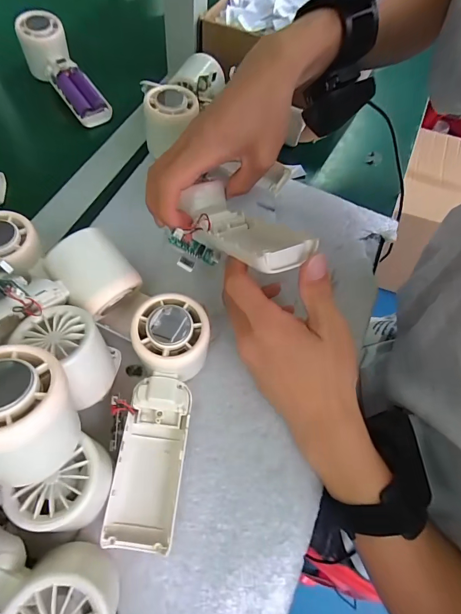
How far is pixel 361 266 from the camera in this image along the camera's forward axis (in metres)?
0.35

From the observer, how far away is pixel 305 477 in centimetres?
25.0

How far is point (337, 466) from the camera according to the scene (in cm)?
22.7

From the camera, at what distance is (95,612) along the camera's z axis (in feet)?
0.52

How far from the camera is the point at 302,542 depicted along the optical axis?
232 mm

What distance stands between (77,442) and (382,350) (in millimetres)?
350

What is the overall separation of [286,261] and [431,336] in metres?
0.16

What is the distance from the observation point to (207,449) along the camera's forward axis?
25.0cm

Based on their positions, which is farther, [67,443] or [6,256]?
[6,256]

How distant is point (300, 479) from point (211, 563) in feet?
0.27

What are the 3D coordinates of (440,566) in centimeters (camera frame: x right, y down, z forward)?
(15.2, 19.5, 25.8)

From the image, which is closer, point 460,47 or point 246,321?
point 246,321

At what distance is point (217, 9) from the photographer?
0.45m

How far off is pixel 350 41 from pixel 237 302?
0.734 ft

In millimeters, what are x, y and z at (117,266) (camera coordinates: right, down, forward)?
(-85, -27, 249)

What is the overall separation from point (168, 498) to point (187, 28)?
727mm

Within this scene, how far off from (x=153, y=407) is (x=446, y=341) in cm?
22.0

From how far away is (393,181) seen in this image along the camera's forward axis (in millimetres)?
430

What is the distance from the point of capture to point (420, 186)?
3.700 feet

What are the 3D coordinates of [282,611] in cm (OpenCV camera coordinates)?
(3.1, 19.7, 21.4)

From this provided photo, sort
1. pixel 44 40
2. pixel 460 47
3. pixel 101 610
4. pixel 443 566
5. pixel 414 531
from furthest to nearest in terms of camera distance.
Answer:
pixel 44 40 → pixel 460 47 → pixel 443 566 → pixel 414 531 → pixel 101 610

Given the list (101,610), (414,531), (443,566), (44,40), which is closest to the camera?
(101,610)

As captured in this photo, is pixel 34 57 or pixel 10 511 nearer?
pixel 10 511
